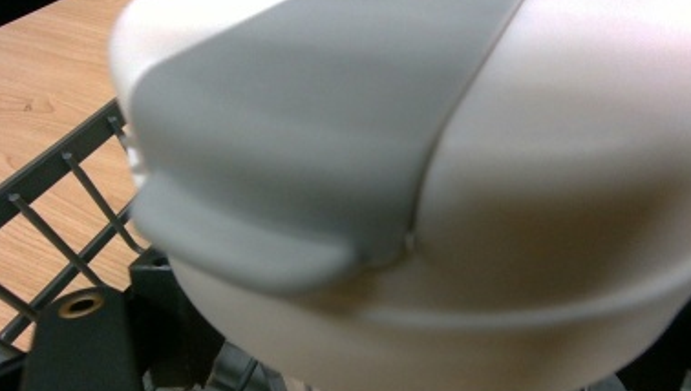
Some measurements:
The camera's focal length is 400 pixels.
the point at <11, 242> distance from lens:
23 centimeters
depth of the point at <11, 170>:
27 centimeters
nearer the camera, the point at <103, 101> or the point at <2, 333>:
the point at <2, 333>
